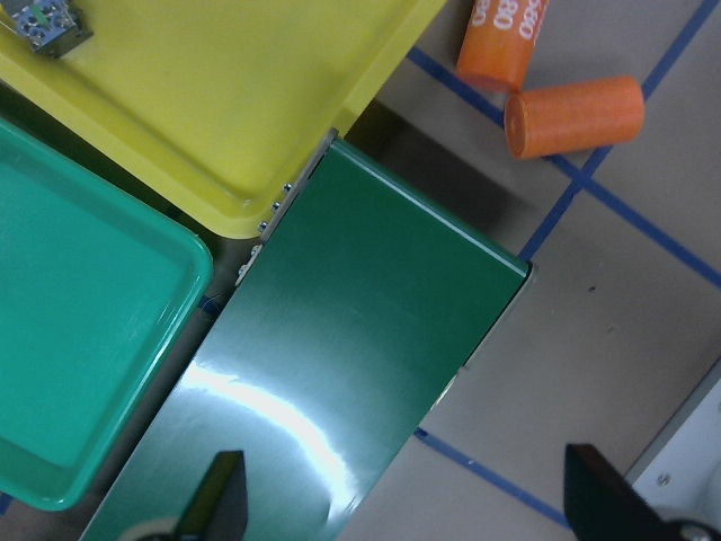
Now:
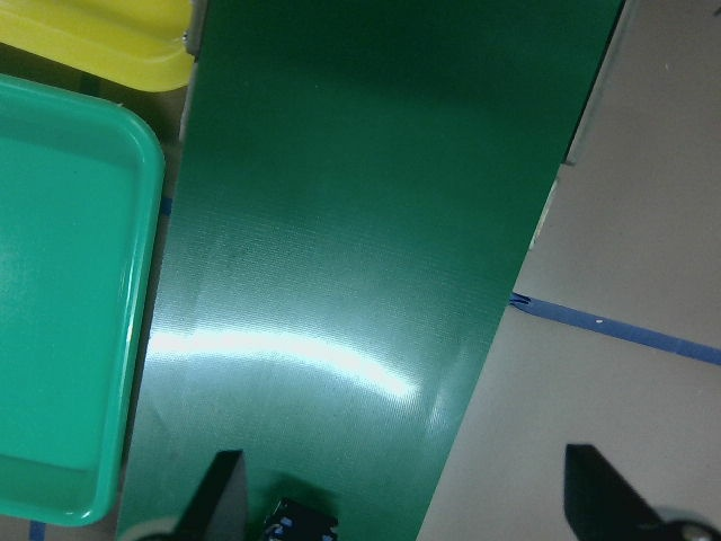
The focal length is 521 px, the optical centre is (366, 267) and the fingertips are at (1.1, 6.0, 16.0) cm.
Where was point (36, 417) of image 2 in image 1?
[42, 418]
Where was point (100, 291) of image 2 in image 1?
[130, 340]
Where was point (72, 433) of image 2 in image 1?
[65, 437]
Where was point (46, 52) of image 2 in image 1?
[158, 193]
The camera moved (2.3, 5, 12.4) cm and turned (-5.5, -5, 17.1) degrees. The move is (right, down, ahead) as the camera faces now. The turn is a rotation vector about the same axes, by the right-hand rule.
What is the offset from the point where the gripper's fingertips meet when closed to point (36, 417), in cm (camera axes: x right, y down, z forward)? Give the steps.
Same point in image 1: (42, 418)
Lens distortion: small
Without the rotation = (42, 418) rotated by (5.5, 5, -17.1) degrees = (156, 435)
Parallax in x = 156 - 36 = 120 px
Pixels from centre = 156 - 366 = -210 px
Depth = (focal length × move right - pixels from centre × move ahead) / parallax = (521 × 2.3 - (-210) × 12.4) / 120 = (1198.3 - (-2604)) / 120 = 3802.3 / 120 = 31.7 cm
Right of the camera = (x - centre x) × depth / focal length = (36 - 366) × 31.7 / 521 = -20.1 cm
Down from the camera = (y - centre y) × depth / focal length = (417 - 267) × 31.7 / 521 = 9.1 cm
Offset = (right, down, depth) - fingertips = (-20.1, 9.1, 31.7) - (1.1, 6.0, 16.0) = (-21.2, 3.1, 15.7) cm
Between the fingers? no
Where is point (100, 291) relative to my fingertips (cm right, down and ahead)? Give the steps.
Same point in image 1: (130, 340)
Lens distortion: small
Without the rotation = (130, 340) rotated by (5.5, 5, -17.1) degrees = (208, 345)
Parallax in x = 208 - 100 = 108 px
Pixels from centre = 208 - 366 = -158 px
Depth = (focal length × move right - pixels from centre × move ahead) / parallax = (521 × 2.3 - (-158) × 12.4) / 108 = (1198.3 - (-1959.2)) / 108 = 3157.5 / 108 = 29.2 cm
Right of the camera = (x - centre x) × depth / focal length = (100 - 366) × 29.2 / 521 = -14.9 cm
Down from the camera = (y - centre y) × depth / focal length = (291 - 267) × 29.2 / 521 = 1.3 cm
Offset = (right, down, depth) - fingertips = (-14.9, 1.3, 29.2) - (1.1, 6.0, 16.0) = (-16.0, -4.7, 13.2) cm
Between the fingers? no
